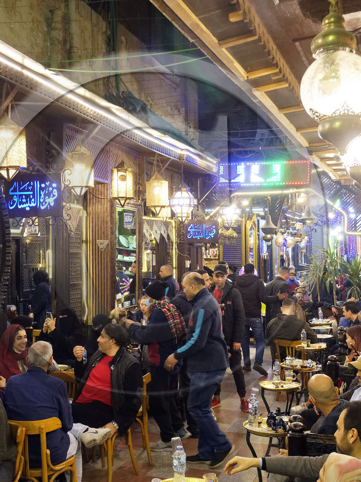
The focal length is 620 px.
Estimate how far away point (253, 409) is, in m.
4.33
